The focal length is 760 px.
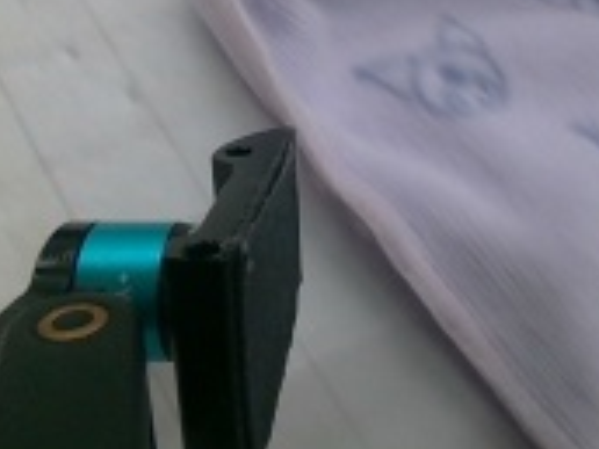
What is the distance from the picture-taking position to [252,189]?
81mm

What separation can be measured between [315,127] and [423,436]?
5.1 cm

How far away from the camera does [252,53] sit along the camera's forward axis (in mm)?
131

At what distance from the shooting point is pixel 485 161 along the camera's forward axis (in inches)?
5.04

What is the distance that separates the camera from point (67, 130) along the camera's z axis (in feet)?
0.432

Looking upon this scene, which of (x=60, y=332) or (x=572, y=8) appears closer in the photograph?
(x=60, y=332)

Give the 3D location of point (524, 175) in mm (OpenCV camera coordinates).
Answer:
(39, -8, 127)

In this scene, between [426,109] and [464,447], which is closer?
[464,447]

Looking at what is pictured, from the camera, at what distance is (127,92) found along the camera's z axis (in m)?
0.138

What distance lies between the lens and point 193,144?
0.134 meters

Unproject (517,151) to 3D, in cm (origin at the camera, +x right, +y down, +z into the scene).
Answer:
(3.9, -1.3, 13.1)

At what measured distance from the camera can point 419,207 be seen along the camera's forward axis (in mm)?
115

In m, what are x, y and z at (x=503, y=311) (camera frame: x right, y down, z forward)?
(0.029, 0.012, 0.106)

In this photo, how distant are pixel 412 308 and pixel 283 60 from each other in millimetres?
51

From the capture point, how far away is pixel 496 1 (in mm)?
161

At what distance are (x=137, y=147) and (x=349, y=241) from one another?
0.043m

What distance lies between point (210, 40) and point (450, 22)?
5.1cm

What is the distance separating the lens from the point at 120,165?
13.0 centimetres

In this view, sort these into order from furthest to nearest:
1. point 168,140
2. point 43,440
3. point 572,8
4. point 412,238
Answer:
1. point 572,8
2. point 168,140
3. point 412,238
4. point 43,440

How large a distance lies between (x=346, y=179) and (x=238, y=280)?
0.158ft

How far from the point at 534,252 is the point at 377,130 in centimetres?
3.5

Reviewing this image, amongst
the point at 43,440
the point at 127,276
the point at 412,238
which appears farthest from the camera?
the point at 412,238
